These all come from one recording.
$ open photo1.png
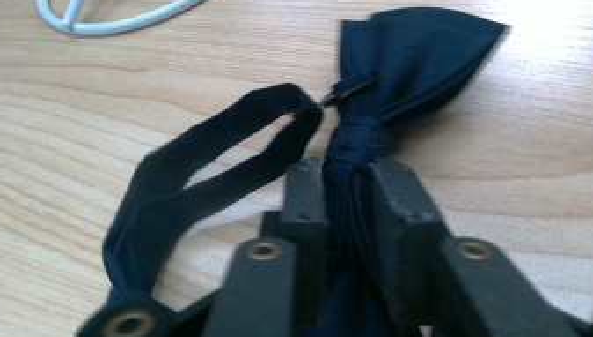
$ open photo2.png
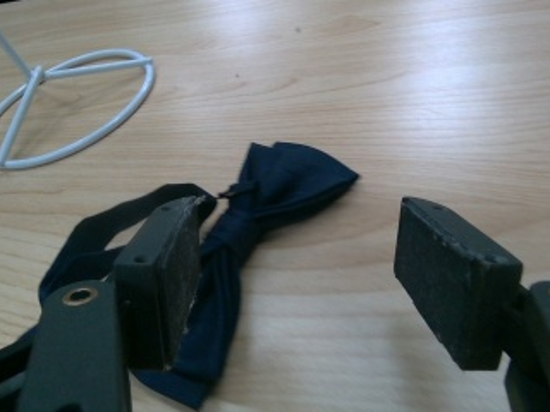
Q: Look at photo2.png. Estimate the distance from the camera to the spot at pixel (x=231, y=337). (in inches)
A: about 5.2 inches
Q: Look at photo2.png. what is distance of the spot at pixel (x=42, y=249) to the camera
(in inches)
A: about 7.2 inches
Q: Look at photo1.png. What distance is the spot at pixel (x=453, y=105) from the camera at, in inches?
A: about 4.9 inches
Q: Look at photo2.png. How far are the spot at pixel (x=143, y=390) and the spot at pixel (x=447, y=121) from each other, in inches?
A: about 6.7 inches
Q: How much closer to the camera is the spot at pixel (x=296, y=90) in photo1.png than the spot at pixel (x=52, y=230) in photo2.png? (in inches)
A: 2.6 inches
